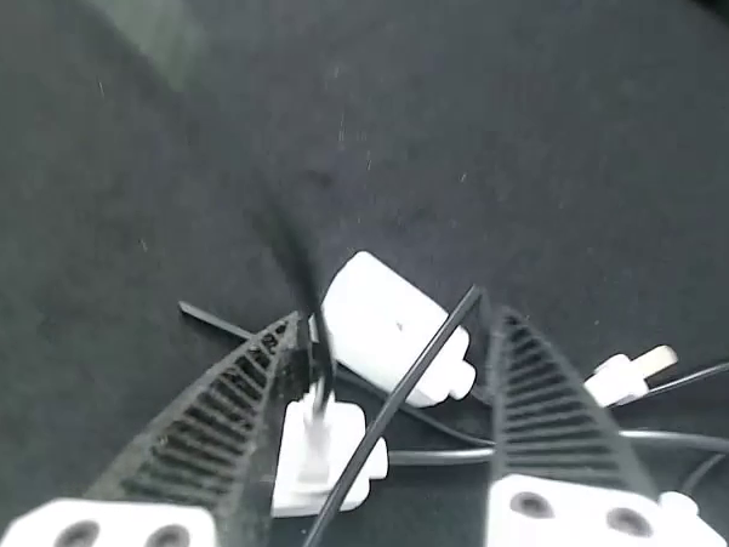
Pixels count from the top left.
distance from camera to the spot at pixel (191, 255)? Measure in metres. 0.205 m
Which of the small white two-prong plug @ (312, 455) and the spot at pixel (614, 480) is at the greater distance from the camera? The small white two-prong plug @ (312, 455)
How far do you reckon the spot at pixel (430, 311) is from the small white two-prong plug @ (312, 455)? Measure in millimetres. 62 mm
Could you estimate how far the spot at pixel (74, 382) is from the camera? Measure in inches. 7.0 in
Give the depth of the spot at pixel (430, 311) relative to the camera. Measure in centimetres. 18.9 cm
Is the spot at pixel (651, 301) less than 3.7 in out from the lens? No
